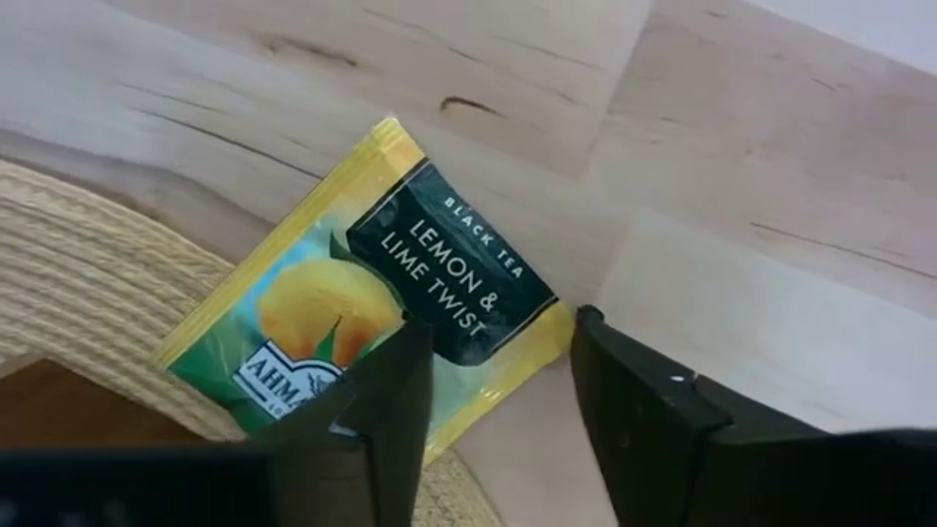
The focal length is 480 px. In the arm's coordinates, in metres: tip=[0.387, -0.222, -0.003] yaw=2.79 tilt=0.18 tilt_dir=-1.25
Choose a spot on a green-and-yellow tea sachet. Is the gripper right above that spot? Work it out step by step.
Green-and-yellow tea sachet: pixel (385, 249)
Going straight down, the gripper lands at: (512, 336)
Gap right in the picture ≈ -0.029 m
Gap up in the picture ≈ 0.020 m
Picture right, in the arm's axes = (cos(yaw), sin(yaw)) = (cos(2.79), sin(2.79)) = (-0.939, 0.344)
Picture up, in the arm's axes = (-sin(yaw), cos(yaw)) = (-0.344, -0.939)
Move = gap right · picture right + gap up · picture up = -0.029 · (-0.939, 0.344) + 0.020 · (-0.344, -0.939) = (0.020, -0.029) m
New position = tip + move = (0.387, -0.222) + (0.020, -0.029) = (0.407, -0.251) m
Length of the move = √(0.020² + (-0.029)²) = 0.035 m
Lined up (within 0.02 m)? 0.035 ≥ 0.02, so no
